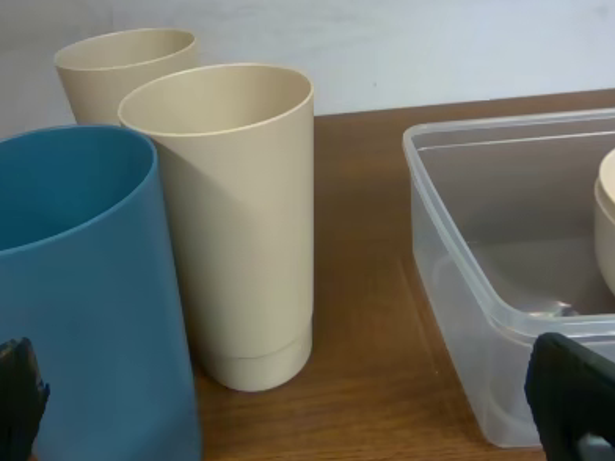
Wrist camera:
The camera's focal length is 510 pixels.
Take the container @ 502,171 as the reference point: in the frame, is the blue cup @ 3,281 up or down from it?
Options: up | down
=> down
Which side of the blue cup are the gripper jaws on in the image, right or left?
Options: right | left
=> right
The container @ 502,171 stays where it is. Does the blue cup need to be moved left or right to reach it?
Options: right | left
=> right
